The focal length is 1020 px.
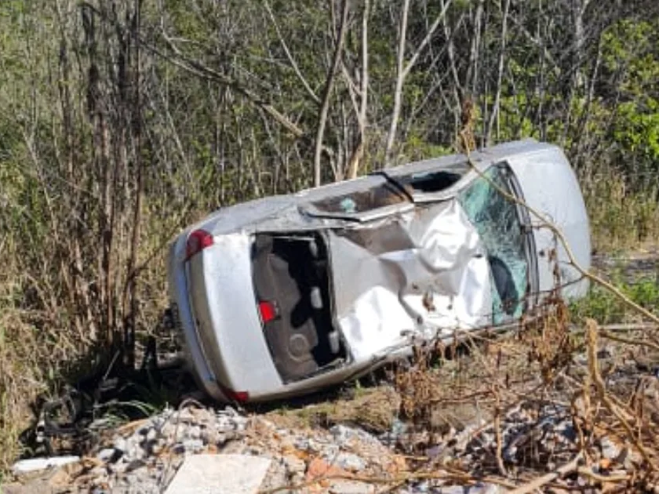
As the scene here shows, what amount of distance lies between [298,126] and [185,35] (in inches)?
51.8

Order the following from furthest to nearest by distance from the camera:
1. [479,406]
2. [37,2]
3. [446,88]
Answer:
1. [446,88]
2. [37,2]
3. [479,406]

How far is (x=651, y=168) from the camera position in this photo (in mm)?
12383

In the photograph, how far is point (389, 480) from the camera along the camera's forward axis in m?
3.92

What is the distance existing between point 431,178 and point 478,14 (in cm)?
326

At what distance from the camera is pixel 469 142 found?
464cm

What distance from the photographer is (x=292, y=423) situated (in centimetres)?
558

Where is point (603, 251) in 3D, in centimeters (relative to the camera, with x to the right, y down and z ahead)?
(268, 4, 988)

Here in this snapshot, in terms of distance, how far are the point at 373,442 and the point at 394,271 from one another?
1.14 meters

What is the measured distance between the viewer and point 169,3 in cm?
914

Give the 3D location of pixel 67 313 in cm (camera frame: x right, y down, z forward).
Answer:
(-176, 44, 686)

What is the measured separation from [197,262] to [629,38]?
7.51 meters

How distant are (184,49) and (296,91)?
1070 mm

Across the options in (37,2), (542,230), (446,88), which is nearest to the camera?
(542,230)

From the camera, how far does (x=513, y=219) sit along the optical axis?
638cm

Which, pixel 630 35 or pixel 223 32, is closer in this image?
pixel 223 32

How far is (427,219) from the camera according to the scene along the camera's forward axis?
608cm

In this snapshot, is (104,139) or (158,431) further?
(104,139)

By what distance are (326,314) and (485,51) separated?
538 centimetres

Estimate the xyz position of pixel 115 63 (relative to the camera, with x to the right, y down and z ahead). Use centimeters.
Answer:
(-141, -121, 675)

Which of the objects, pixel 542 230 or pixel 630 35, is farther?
pixel 630 35

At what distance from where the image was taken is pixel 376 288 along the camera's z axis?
19.3 ft

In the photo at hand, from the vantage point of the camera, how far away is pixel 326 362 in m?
5.80
